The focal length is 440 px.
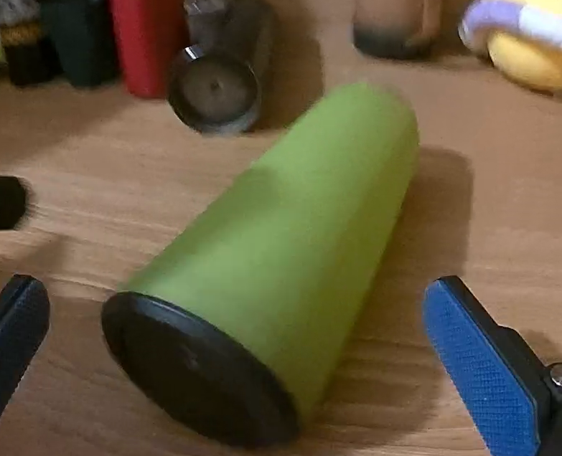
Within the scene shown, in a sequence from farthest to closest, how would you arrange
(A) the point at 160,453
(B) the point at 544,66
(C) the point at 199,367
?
(B) the point at 544,66
(A) the point at 160,453
(C) the point at 199,367

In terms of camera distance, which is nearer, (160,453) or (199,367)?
(199,367)

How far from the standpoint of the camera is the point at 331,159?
161 millimetres

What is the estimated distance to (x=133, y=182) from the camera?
0.257 m

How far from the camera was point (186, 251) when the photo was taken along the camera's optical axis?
0.122 meters

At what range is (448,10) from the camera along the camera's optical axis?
434 mm

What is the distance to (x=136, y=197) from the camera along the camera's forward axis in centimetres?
24.5

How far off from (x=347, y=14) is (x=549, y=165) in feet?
1.009

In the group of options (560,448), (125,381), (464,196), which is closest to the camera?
(560,448)

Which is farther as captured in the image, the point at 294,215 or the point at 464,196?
the point at 464,196

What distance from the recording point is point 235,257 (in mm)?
118

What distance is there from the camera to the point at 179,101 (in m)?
0.290

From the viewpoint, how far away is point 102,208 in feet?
0.773

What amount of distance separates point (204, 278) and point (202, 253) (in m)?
0.011

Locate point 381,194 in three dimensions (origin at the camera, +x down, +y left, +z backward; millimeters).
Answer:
(-12, -39, -168)

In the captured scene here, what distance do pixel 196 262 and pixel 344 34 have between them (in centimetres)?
43.5

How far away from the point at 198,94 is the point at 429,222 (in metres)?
0.174

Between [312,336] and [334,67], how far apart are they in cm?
34.0

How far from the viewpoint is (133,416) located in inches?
5.56

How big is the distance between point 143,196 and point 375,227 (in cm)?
14.2

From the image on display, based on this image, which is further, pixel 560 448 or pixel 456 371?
pixel 456 371

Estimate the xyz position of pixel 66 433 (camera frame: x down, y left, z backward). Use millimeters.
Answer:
(77, 73, -133)

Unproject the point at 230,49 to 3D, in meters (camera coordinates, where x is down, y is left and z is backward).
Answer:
(-0.120, 0.033, -0.280)
